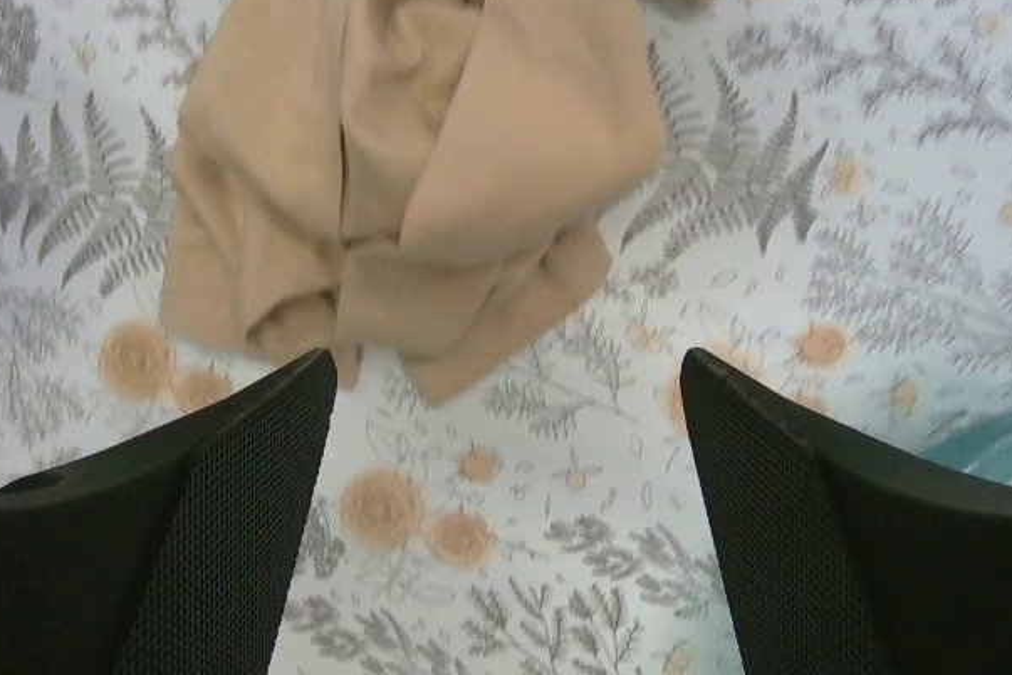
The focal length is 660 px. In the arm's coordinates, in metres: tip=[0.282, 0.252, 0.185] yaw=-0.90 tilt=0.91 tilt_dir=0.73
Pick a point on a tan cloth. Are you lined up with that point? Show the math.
Tan cloth: pixel (420, 108)
Going straight down, the gripper lands at: (540, 331)
Offset right in the picture ~ -0.038 m
Offset up in the picture ~ 0.084 m
Picture right, in the arm's axes = (cos(yaw), sin(yaw)) = (cos(-0.90), sin(-0.90)) = (0.622, -0.783)
Picture up, in the arm's axes = (-sin(yaw), cos(yaw)) = (0.783, 0.622)
Move = offset right * picture right + offset up * picture up = -0.038 * (0.622, -0.783) + 0.084 * (0.783, 0.622) = (0.042, 0.082) m
Target = tip + move = (0.282, 0.252) + (0.042, 0.082) = (0.324, 0.334) m
Distance to move = sqrt(0.042**2 + 0.082**2) = 0.092 m
Lined up (within 0.02 m)? 0.092 >= 0.02, so no
